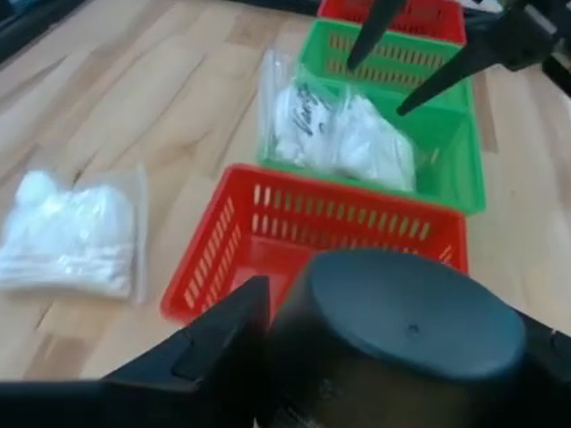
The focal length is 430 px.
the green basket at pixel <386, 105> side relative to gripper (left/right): Right
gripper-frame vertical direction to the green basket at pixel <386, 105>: Up
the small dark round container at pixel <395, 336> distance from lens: 6.7 cm
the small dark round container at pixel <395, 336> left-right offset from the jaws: 0.2 cm right
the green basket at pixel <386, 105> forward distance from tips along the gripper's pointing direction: 26.4 cm
